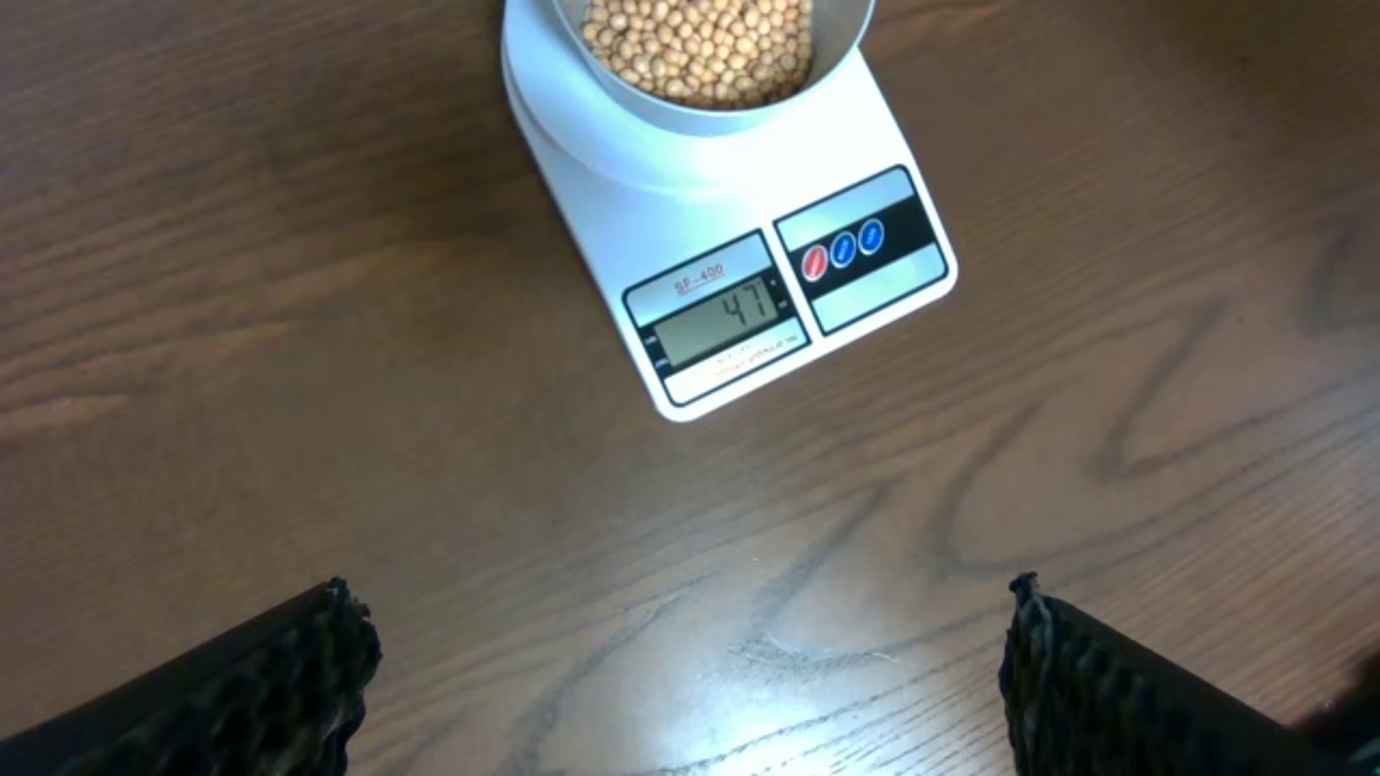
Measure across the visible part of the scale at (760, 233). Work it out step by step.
Physical span ≈ 15.0 cm
Opposite edges: (569, 225), (872, 78)
Span in pixels = √((872 − 569)² + (225 − 78)²) = 337 px
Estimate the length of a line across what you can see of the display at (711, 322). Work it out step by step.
Physical span ≈ 5.2 cm
Opposite edges: (662, 347), (769, 295)
Span in pixels = √((769 − 662)² + (347 − 295)²) = 119 px
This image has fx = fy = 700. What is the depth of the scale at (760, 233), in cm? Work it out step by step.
Depth = focal length × physical span / span in pixels = 700 × 15.0 / 337 = 31.2 cm
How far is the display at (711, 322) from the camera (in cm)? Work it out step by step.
Depth = focal length × physical span / span in pixels = 700 × 5.2 / 119 = 30.6 cm
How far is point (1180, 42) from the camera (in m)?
0.36
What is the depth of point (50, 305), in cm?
28.9
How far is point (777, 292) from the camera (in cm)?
30.6
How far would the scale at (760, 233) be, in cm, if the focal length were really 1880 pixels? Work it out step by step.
Depth = focal length × physical span / span in pixels = 1880 × 15.0 / 337 = 83.7 cm
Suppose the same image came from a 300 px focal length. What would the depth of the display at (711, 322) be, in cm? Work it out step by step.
Depth = focal length × physical span / span in pixels = 300 × 5.2 / 119 = 13.1 cm
